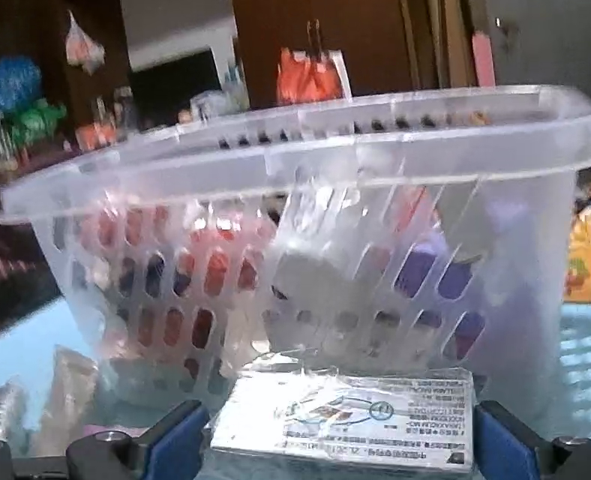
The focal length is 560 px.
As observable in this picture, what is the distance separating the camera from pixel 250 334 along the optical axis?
0.794ft

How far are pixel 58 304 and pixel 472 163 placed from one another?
1.410ft

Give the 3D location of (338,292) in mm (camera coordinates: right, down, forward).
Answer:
(17, 20, 215)

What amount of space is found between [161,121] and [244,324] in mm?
3090

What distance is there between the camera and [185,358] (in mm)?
263

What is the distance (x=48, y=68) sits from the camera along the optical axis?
10.269ft

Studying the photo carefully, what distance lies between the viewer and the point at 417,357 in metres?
0.21

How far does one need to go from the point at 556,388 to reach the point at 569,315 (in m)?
0.08

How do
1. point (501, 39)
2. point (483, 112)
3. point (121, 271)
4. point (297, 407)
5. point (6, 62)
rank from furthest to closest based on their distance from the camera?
point (6, 62) > point (501, 39) > point (483, 112) > point (121, 271) > point (297, 407)

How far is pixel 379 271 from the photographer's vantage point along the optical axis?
205 mm

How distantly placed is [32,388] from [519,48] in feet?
8.40

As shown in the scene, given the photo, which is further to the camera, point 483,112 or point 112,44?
point 112,44

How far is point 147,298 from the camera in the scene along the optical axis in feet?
0.84

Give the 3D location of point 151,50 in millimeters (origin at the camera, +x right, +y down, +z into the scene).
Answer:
(-931, -1209, 3348)

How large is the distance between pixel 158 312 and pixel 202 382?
0.04m

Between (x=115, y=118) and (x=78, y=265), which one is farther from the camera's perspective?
(x=115, y=118)

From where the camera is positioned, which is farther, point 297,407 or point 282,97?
point 282,97

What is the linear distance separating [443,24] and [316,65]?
2.173ft

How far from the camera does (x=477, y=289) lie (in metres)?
0.19

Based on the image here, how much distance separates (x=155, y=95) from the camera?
3.19m

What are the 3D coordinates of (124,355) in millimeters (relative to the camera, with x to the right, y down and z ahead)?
(-91, 59, 281)

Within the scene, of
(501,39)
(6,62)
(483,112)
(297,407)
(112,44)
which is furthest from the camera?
(112,44)

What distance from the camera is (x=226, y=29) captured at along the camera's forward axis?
121.37 inches
